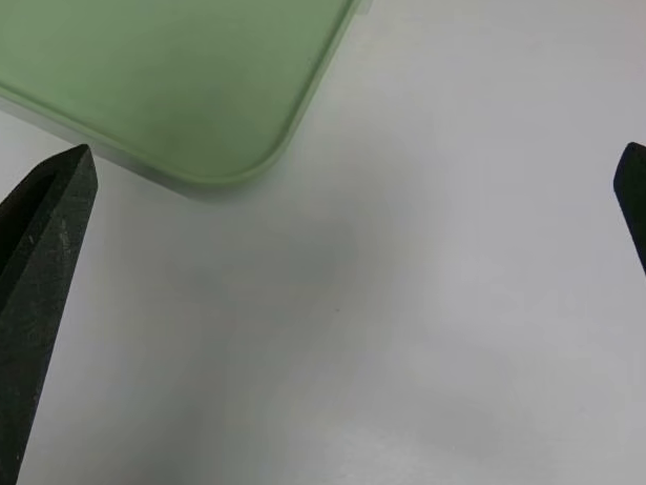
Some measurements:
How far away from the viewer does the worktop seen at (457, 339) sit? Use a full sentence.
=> Relative to the camera, the worktop seen at (457, 339) sits at a depth of 0.283 m.
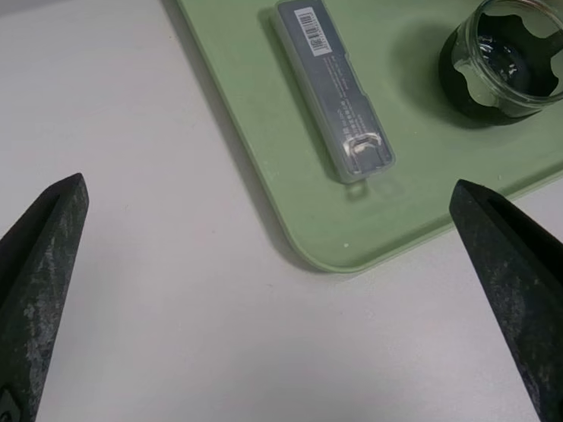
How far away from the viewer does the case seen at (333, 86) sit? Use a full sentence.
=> Relative to the camera, the case seen at (333, 86) sits at a depth of 0.308 m.
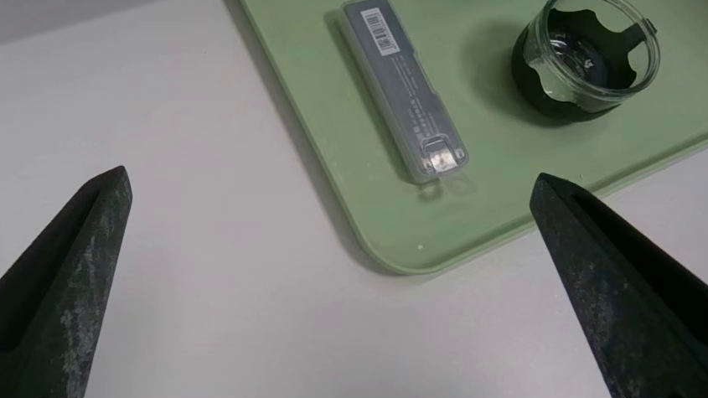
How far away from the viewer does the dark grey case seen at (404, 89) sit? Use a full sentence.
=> Relative to the camera, the dark grey case seen at (404, 89) sits at a depth of 0.334 m.
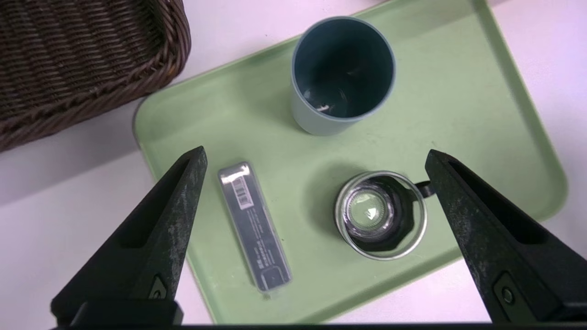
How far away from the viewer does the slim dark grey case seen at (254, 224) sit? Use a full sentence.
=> Relative to the camera, the slim dark grey case seen at (254, 224) sits at a depth of 0.278 m.
